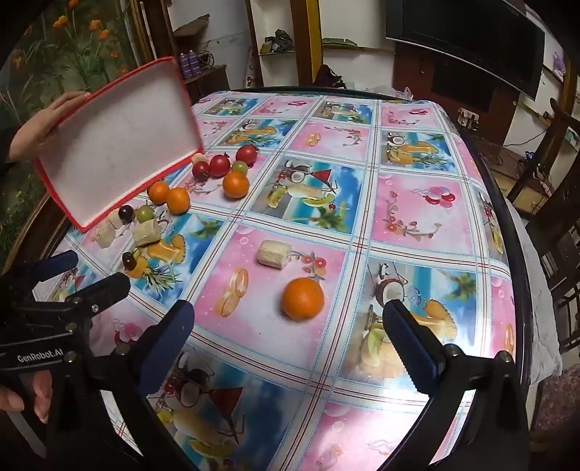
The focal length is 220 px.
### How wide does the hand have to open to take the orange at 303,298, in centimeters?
Around 3.4 cm, I'd say.

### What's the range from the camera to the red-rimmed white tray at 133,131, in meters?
Depth: 0.261 m.

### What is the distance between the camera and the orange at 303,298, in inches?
It's about 6.8 in away.

